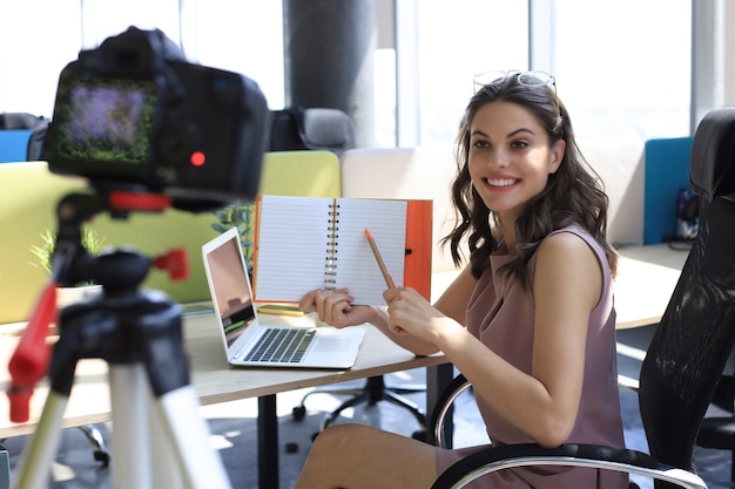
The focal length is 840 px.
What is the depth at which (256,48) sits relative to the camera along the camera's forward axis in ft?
26.1

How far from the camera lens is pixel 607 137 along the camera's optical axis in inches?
137

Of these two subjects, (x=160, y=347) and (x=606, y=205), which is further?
(x=606, y=205)

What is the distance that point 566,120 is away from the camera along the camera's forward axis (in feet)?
5.37

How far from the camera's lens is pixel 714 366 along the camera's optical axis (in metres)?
1.41

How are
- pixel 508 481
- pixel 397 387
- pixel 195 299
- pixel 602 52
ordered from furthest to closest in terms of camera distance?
pixel 602 52
pixel 397 387
pixel 195 299
pixel 508 481

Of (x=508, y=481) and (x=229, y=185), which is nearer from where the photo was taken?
(x=229, y=185)

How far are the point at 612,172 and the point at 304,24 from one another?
131 inches

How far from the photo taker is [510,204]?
1594 mm

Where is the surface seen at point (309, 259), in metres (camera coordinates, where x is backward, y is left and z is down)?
(-1.79, 0.12, 0.03)

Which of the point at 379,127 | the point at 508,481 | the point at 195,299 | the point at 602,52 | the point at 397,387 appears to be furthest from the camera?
the point at 379,127

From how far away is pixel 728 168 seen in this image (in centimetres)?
148

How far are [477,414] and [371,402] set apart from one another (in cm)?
43

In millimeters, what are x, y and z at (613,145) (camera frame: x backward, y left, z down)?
(-3400, -993, -398)

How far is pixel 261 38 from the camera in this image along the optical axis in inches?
313

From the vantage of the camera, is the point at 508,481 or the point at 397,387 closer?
the point at 508,481

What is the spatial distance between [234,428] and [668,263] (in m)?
1.74

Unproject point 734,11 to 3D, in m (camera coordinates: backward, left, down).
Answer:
(-4.09, -1.78, -1.14)

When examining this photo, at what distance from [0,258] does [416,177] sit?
4.54ft

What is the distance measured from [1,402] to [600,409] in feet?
3.63

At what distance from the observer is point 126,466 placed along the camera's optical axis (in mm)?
743

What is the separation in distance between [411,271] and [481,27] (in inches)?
207

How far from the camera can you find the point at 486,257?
1.82m
